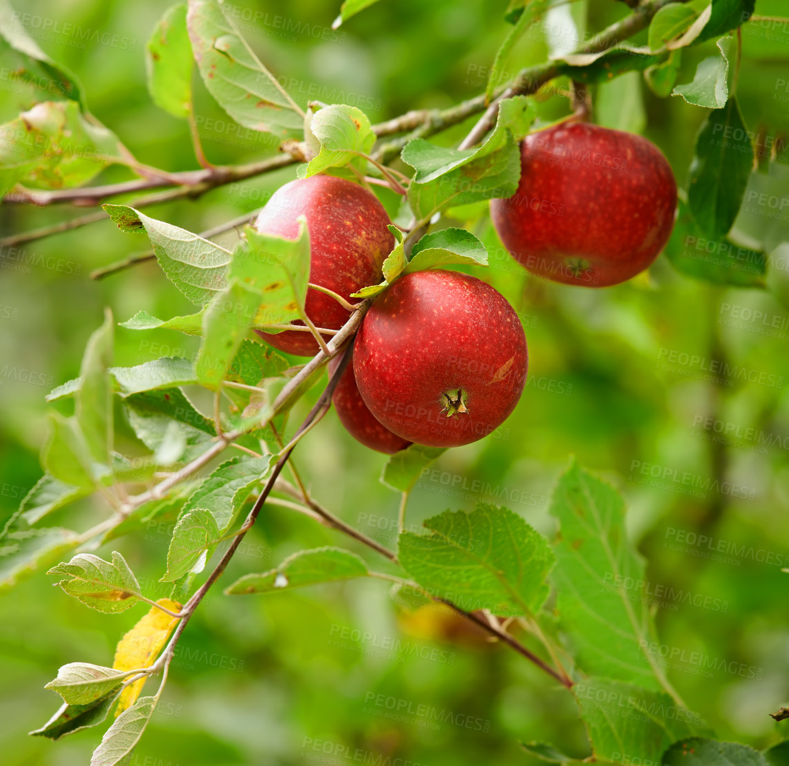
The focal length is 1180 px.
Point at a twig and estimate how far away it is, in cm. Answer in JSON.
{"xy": [244, 529], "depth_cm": 40.7}
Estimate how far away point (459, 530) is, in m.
0.489
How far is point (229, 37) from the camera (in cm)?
50.7
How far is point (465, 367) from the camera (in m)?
0.420
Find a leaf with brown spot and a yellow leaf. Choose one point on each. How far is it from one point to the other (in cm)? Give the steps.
Leaf with brown spot: pixel (99, 582), depth ≈ 40.0 cm
Yellow leaf: pixel (143, 648), depth ≈ 42.9 cm
Difference in the image plane ≈ 3.0 cm
Depth difference = 42.9 − 40.0 = 2.9 cm
Straight-line distance = √(difference in the image plane² + depth difference²) = √(3.0² + 2.9²) = 4.2 cm
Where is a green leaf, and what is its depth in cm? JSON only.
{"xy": [600, 582], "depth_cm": 55.8}
